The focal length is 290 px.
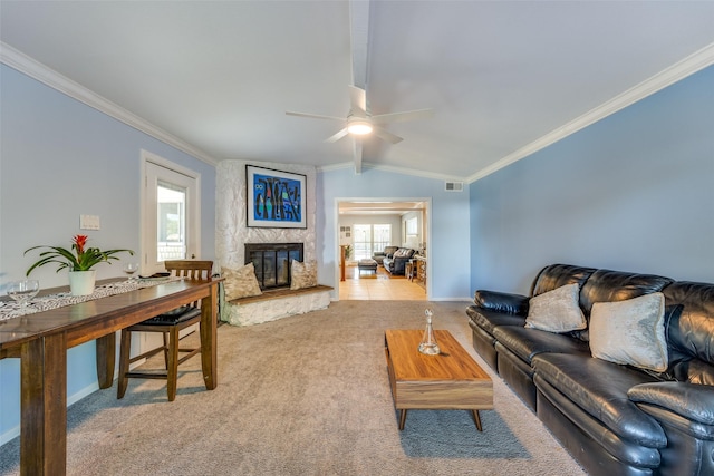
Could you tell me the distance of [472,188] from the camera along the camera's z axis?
18.3 ft

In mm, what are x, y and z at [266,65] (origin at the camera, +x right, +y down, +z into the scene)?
(-714, -1357, 2246)

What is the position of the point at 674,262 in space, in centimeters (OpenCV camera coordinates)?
(229, 18, 207)

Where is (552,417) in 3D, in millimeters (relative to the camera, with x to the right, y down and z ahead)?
(1209, 1109, 1767)

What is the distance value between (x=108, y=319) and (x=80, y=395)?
143 centimetres

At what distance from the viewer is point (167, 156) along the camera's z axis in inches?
134

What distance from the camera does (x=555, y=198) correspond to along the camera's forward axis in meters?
3.29

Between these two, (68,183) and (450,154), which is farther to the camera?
(450,154)

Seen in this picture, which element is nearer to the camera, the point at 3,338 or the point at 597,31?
the point at 3,338

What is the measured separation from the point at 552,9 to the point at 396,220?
1175 centimetres

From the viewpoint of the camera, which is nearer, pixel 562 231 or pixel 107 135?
pixel 107 135

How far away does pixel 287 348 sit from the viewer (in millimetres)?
3217

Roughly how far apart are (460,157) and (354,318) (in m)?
3.01

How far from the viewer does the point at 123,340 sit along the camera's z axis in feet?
7.23

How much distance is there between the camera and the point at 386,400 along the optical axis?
217 centimetres

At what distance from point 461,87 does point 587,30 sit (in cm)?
92

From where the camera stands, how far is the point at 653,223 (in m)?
2.21

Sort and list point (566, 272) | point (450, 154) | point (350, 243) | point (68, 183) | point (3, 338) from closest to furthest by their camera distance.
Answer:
point (3, 338), point (68, 183), point (566, 272), point (450, 154), point (350, 243)

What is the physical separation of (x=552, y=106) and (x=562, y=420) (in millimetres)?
2602

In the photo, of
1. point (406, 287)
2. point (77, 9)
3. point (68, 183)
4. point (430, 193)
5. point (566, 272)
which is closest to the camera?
point (77, 9)

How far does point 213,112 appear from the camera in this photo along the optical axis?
9.61 ft

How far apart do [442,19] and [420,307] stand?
4.27m

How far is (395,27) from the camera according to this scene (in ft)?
6.14
